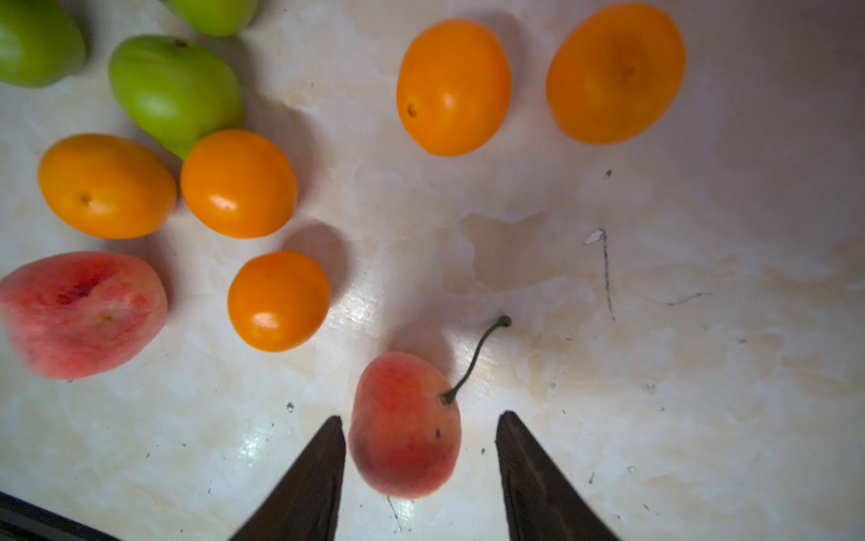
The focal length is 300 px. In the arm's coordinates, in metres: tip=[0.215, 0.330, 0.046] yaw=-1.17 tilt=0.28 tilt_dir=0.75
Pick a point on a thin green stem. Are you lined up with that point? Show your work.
Thin green stem: pixel (448, 397)
Where the gripper would land: (417, 431)
Gap right in the image ≈ 0.009 m
Gap up in the image ≈ 0.004 m
Image right, in the arm's axes = (cos(yaw), sin(yaw)) = (cos(-1.17), sin(-1.17)) = (0.390, -0.921)
Image up, in the arm's axes = (-sin(yaw), cos(yaw)) = (0.921, 0.390)
Move = gap right × image right + gap up × image up = 0.009 × (0.390, -0.921) + 0.004 × (0.921, 0.390) = (0.007, -0.007) m
Goal = tip + move = (0.215, 0.330) + (0.007, -0.007) = (0.222, 0.323) m
Length of the move = √(0.007² + (-0.007)²) = 0.010 m
Lined up (within 0.02 m)? 0.010 < 0.02, so yes
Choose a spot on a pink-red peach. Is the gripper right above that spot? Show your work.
Pink-red peach: pixel (82, 303)
Where the gripper would land: (417, 431)
Gap right in the image ≈ -0.109 m
Gap up in the image ≈ 0.034 m
Image right, in the arm's axes = (cos(yaw), sin(yaw)) = (cos(-1.17), sin(-1.17)) = (0.390, -0.921)
Image up, in the arm's axes = (-sin(yaw), cos(yaw)) = (0.921, 0.390)
Move = gap right × image right + gap up × image up = -0.109 × (0.390, -0.921) + 0.034 × (0.921, 0.390) = (-0.011, 0.114) m
Goal = tip + move = (0.215, 0.330) + (-0.011, 0.114) = (0.204, 0.444) m
Length of the move = √((-0.011)² + 0.114²) = 0.115 m
Lined up (within 0.02 m)? 0.115 ≥ 0.02, so no
